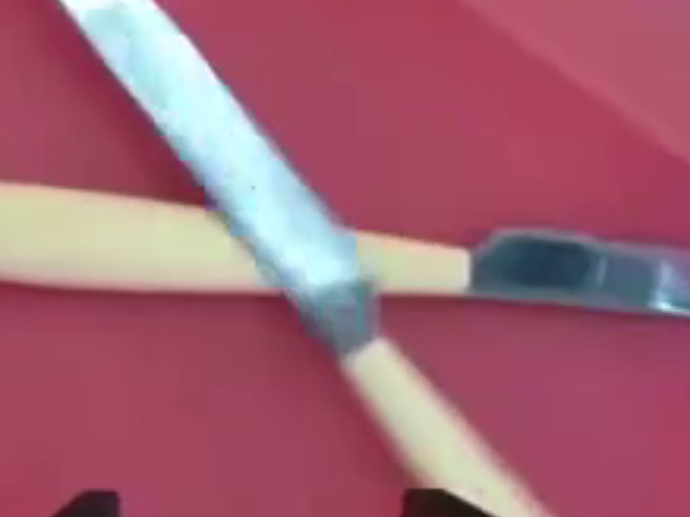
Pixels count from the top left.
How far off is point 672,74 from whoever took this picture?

25.9 cm

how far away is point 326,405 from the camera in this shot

22.8 cm

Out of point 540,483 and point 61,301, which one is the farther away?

point 540,483

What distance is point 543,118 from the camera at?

24.8 cm

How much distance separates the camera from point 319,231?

20.9 cm

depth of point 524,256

23.0 cm

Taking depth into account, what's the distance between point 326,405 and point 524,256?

5.3 cm

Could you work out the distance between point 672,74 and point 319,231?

10.1 cm

